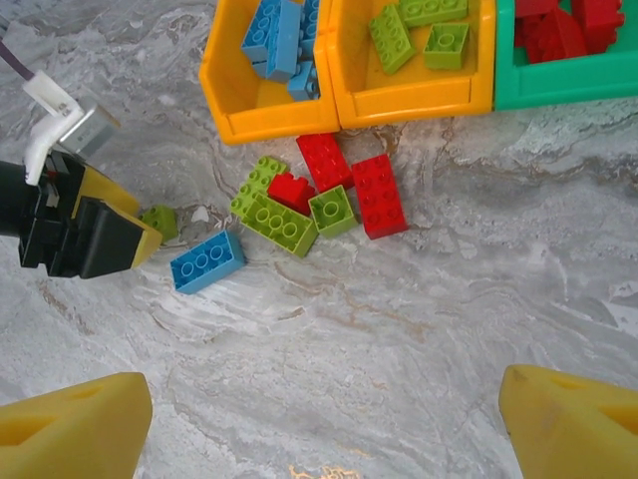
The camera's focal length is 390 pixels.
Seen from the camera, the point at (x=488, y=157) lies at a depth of 30.8 cm.
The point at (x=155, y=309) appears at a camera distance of 37.6 cm.
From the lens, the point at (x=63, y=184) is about 30.9 cm away.
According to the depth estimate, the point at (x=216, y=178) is 40.3 cm from the camera.
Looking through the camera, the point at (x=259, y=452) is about 29.6 cm away.
